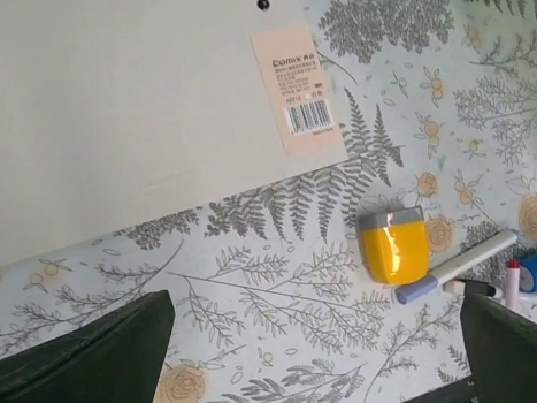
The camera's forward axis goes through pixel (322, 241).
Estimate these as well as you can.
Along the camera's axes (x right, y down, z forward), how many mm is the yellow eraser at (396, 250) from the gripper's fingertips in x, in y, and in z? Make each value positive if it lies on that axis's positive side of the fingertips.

(53, -12, 192)

